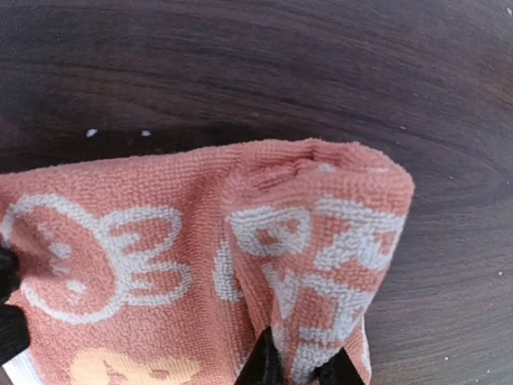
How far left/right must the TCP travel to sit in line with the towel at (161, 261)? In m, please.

It's 0.043m to the left.

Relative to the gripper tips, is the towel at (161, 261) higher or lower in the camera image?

In the camera image, the towel at (161, 261) appears higher than the gripper tips.

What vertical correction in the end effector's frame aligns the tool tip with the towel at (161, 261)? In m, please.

Move 0.028m up.

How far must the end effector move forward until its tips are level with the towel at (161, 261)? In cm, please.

About 0.7cm.

